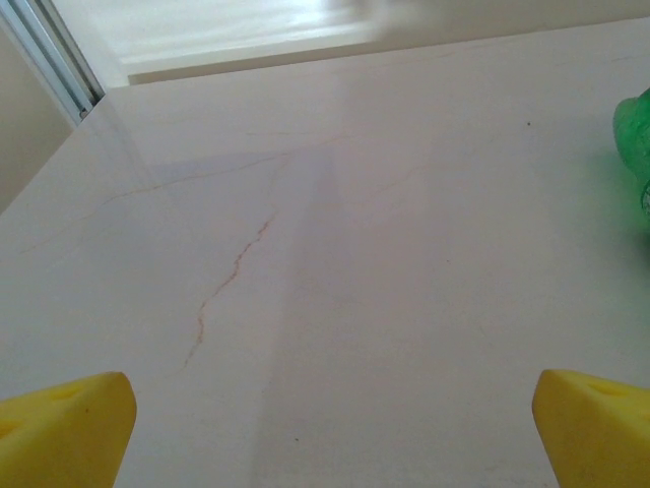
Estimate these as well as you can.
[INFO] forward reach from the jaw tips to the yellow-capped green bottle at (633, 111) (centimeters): 13.2
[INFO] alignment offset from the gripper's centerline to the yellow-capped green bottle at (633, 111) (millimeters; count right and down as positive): [146, -47]
